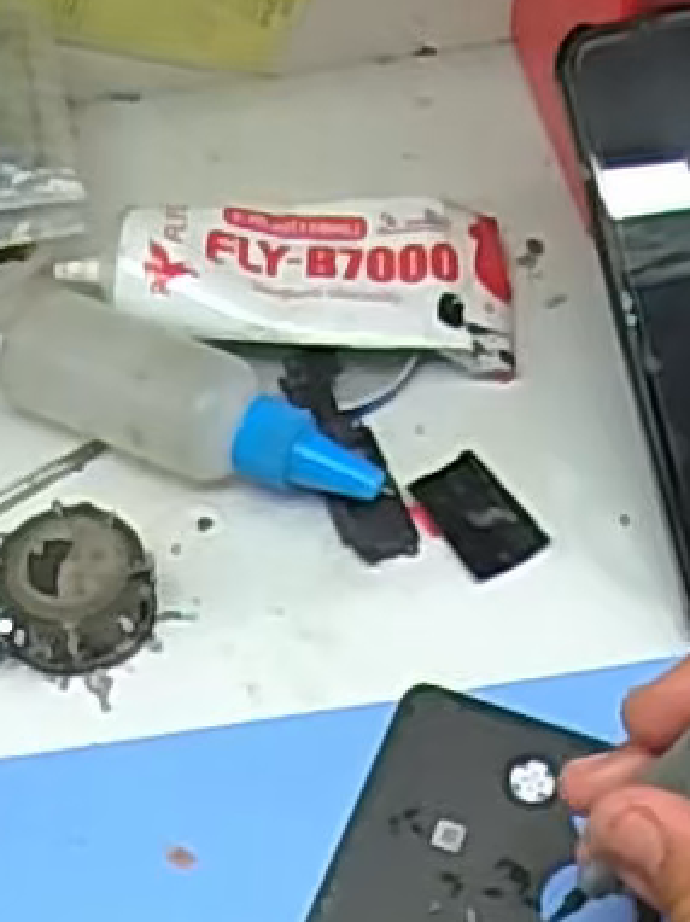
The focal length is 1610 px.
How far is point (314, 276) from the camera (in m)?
0.449
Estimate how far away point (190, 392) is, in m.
0.419
